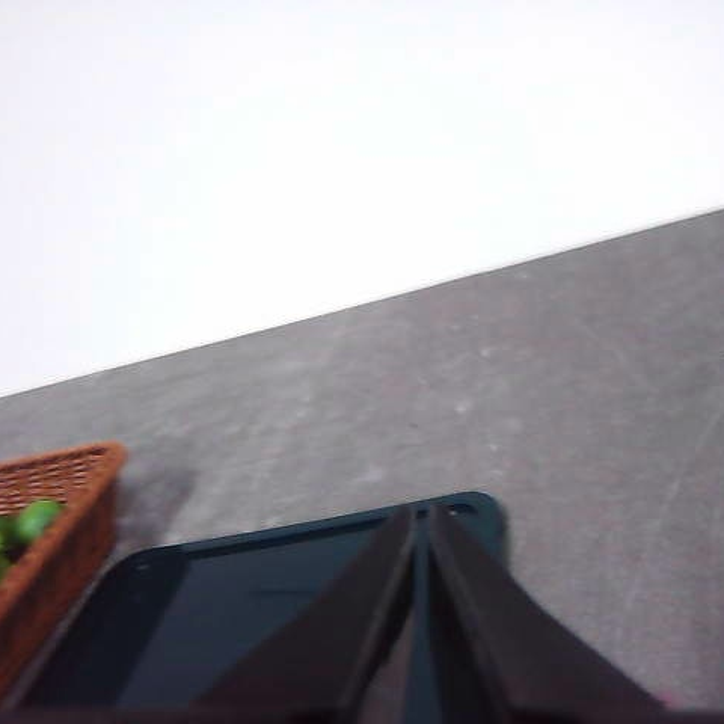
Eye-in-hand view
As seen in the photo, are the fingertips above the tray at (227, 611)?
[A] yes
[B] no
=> [A]
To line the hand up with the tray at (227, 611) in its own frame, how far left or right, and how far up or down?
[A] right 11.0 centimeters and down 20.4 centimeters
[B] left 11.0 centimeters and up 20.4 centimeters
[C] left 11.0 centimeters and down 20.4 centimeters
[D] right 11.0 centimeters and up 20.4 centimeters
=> [C]
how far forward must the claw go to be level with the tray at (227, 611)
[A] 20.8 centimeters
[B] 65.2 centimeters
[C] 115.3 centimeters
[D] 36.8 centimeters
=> [A]
